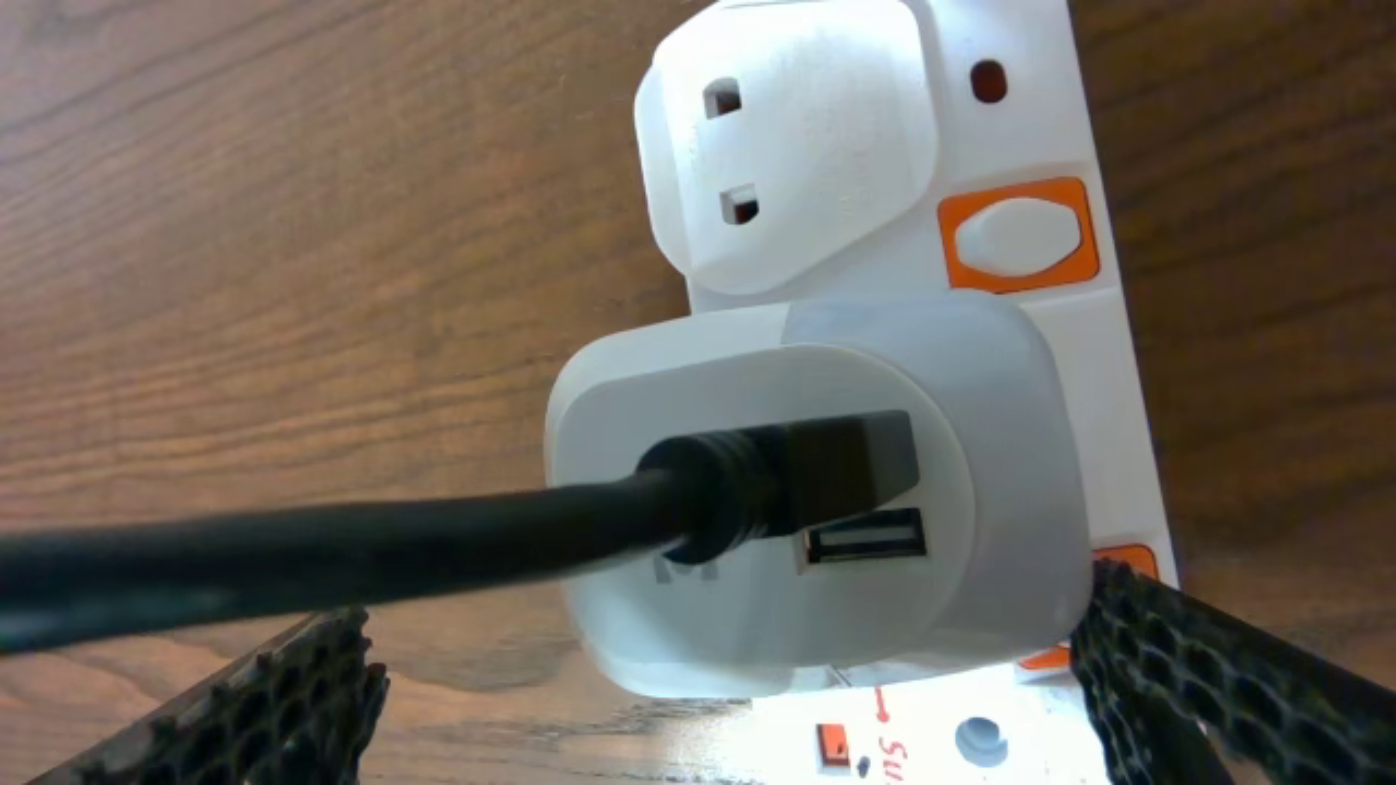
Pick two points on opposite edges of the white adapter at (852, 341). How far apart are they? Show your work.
Real size ≈ 8.0 cm
Opposite edges: (577, 356), (1126, 327)
Size in the image = √((1126 − 577)² + (356 − 327)²) = 550 px
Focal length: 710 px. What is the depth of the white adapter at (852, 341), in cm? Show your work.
Distance = focal length × real size / size in the image = 710 × 8.0 / 550 = 10.3 cm
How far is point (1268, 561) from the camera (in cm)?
11.2
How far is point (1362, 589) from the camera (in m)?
0.107
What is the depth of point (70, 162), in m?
0.247
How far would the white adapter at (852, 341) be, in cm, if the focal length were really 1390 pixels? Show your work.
Distance = focal length × real size / size in the image = 1390 × 8.0 / 550 = 20.2 cm
